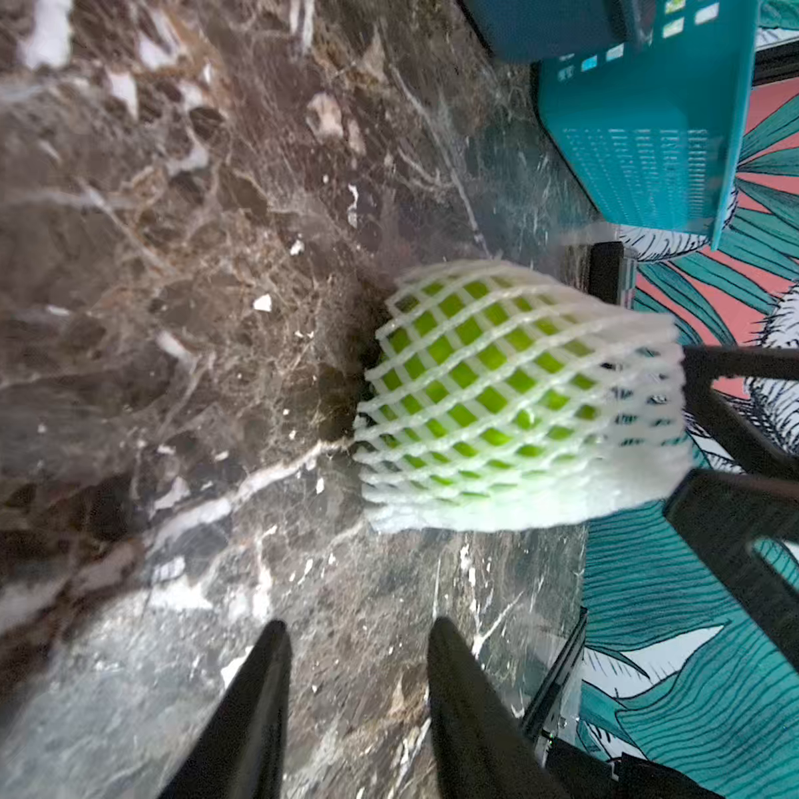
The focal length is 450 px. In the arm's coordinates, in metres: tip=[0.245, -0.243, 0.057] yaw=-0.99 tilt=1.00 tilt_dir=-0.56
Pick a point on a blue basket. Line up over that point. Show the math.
Blue basket: at (644, 106)
Going straight down, the gripper lands at: (226, 580)
Gap right in the image: about 0.230 m
Gap up in the image: about 0.177 m
Image right, in the arm's axes = (cos(yaw), sin(yaw)) = (cos(-0.99), sin(-0.99)) = (0.549, -0.836)
Image up, in the arm's axes = (-sin(yaw), cos(yaw)) = (0.836, 0.549)
Move = gap right * image right + gap up * image up = 0.230 * (0.549, -0.836) + 0.177 * (0.836, 0.549) = (0.274, -0.095) m
Target = tip + move = (0.245, -0.243) + (0.274, -0.095) = (0.519, -0.338) m
Length of the move = sqrt(0.274^2 + (-0.095)^2) = 0.290 m
Lined up before the move (within 0.02 m)? 0.290 >= 0.02, so no
